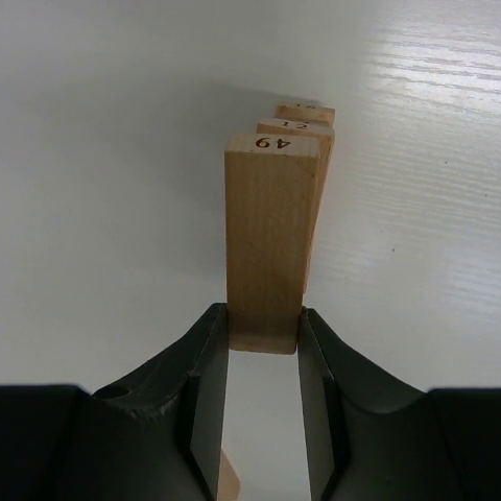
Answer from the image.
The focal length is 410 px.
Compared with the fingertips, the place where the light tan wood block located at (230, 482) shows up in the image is lower.
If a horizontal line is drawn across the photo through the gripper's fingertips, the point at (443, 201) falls above it.
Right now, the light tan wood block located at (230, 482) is 0.219 m from the gripper tips.
